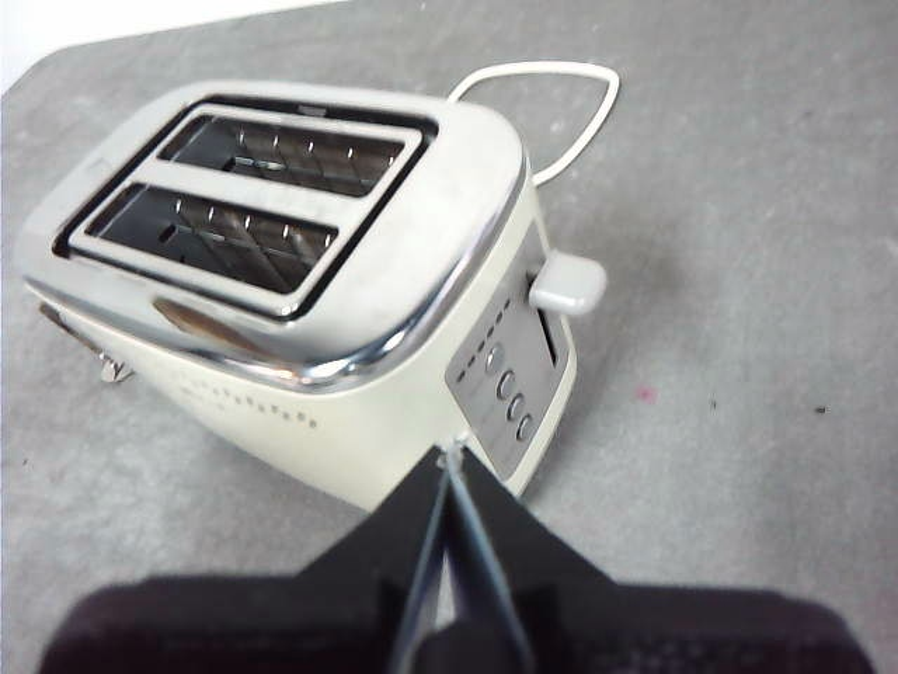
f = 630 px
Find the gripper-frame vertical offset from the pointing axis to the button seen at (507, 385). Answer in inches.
Move the gripper 1.9 inches down.
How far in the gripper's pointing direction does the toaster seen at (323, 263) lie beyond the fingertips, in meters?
Around 0.116 meters forward.
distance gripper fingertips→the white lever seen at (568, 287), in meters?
approx 0.142 meters
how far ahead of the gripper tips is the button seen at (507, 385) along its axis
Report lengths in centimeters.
13.5 centimeters forward.
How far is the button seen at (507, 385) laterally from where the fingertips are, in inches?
Estimate: 0.8 inches to the right.
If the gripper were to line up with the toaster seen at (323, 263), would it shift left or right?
Should be left.
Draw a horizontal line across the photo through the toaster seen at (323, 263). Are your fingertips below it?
Yes.
